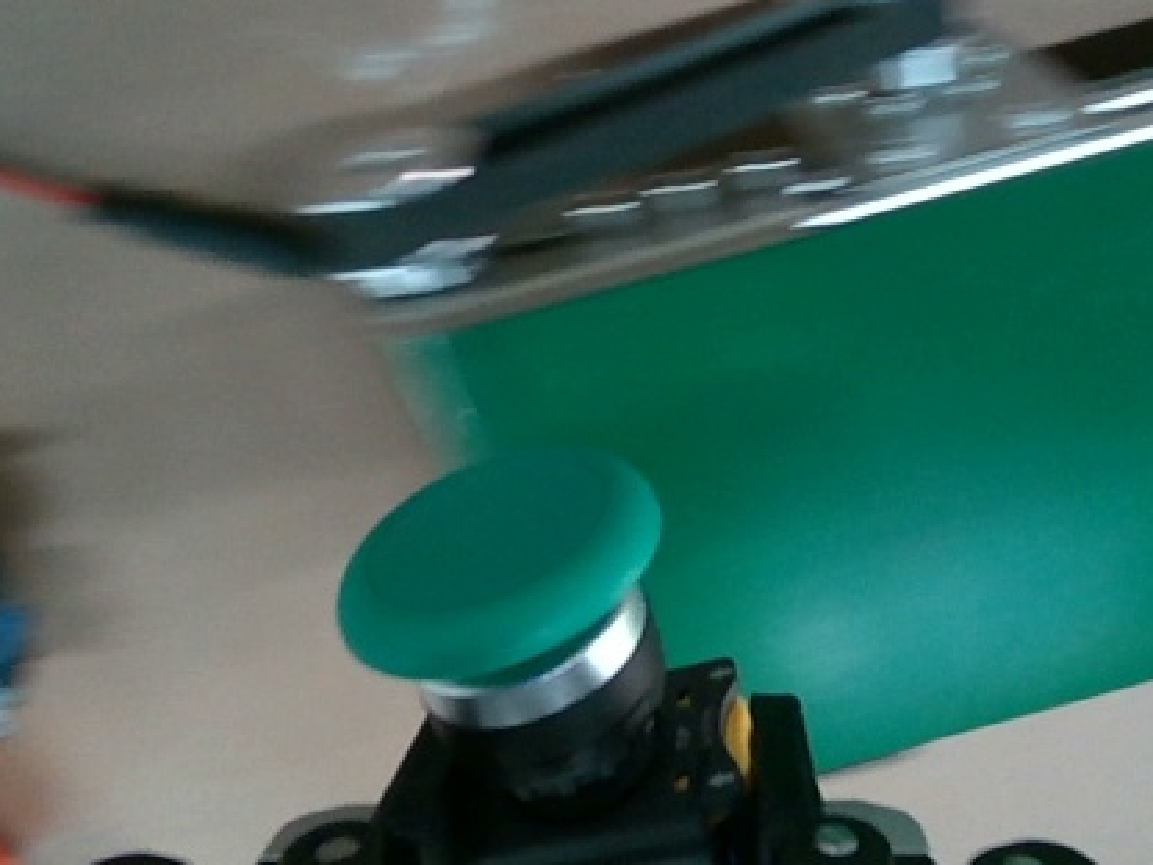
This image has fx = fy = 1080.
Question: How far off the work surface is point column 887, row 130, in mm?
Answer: 49 mm.

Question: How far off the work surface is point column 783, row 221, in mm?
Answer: 67 mm.

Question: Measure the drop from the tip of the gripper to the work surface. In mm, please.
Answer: 126 mm.

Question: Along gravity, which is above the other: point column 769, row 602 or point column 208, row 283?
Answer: Point column 769, row 602.

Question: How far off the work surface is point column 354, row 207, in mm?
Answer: 67 mm.

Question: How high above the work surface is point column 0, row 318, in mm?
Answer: 0 mm.

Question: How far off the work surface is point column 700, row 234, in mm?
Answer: 67 mm.

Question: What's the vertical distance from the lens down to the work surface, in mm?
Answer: 232 mm.

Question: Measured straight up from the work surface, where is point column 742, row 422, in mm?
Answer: 69 mm.

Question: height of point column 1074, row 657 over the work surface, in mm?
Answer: 74 mm.

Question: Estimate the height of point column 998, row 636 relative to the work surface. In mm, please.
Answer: 73 mm.

